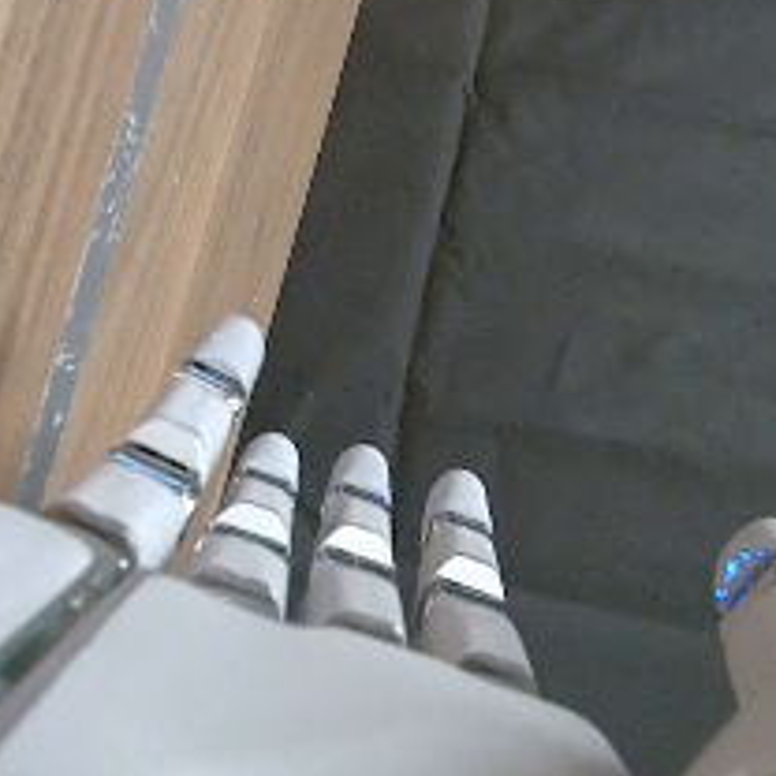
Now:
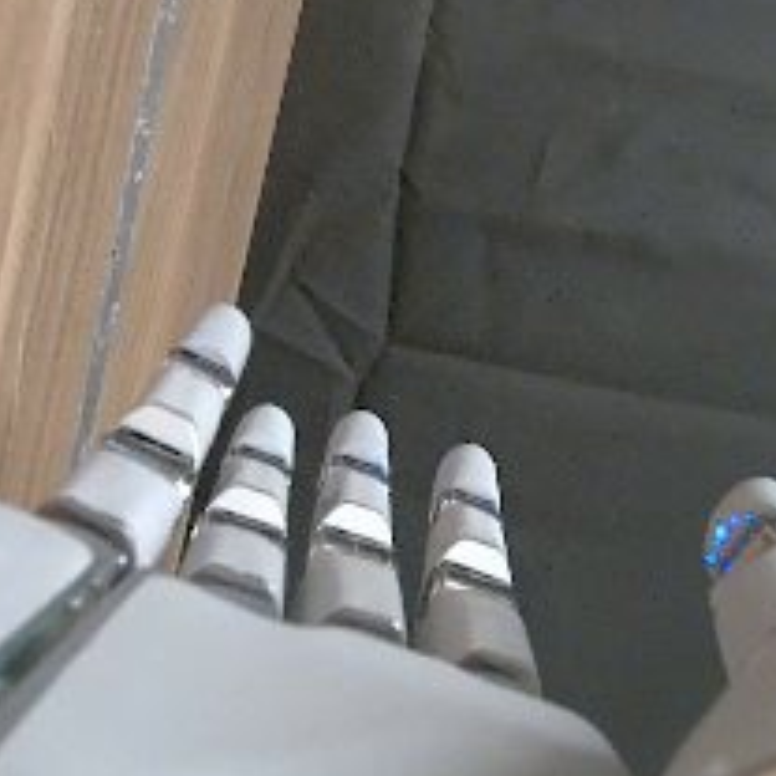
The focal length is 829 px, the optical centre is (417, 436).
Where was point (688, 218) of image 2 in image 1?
[724, 429]
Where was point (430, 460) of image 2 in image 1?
hidden
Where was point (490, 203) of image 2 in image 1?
[503, 408]
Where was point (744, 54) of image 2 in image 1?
out of view
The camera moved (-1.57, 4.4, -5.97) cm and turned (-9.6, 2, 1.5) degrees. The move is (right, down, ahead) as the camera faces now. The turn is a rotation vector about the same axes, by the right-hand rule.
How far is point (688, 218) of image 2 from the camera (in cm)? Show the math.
Same point in image 1: (724, 429)
Lens distortion: small, but non-square pixels can throw off triangulation
Estimated depth ≈ 57.8 cm
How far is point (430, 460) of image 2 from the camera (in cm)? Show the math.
Same point in image 1: hidden, so can't triangulate
Estimated depth ≈ 59.8 cm
